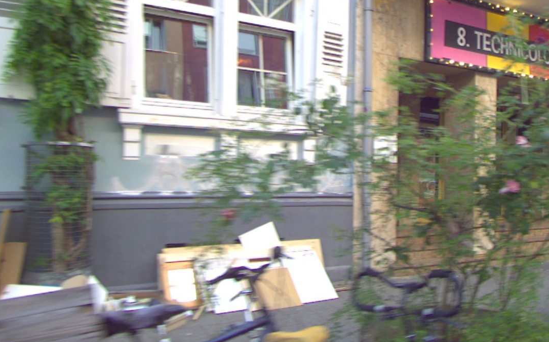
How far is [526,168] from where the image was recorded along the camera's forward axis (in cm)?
237

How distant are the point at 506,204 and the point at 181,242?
3.83 meters

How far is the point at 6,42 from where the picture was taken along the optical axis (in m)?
4.86

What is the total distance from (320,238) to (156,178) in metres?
2.17

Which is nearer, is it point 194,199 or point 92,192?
point 194,199

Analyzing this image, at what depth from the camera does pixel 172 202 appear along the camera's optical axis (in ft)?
18.2

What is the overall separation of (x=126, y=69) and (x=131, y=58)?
164 millimetres

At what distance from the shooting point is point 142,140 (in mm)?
5448

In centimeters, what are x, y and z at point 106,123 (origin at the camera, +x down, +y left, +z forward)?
(-47, 170, 531)

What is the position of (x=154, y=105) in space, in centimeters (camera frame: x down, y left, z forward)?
(-70, 131, 567)

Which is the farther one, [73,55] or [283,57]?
[283,57]

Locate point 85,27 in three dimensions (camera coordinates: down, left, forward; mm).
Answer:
(-1284, 1743, 4870)

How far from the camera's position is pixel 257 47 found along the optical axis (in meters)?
6.43

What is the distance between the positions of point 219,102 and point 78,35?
167 cm

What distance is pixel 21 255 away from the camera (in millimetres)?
4873

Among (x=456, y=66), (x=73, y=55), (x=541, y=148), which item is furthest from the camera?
(x=456, y=66)

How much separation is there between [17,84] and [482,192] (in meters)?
4.25

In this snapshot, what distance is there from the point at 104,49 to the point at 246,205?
3.43 metres

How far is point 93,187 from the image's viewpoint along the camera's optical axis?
206 inches

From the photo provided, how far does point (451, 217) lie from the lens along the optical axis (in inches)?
109

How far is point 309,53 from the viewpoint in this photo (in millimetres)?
6359

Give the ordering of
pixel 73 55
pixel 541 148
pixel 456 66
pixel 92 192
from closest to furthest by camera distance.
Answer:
pixel 541 148, pixel 73 55, pixel 92 192, pixel 456 66

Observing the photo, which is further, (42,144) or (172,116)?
(172,116)
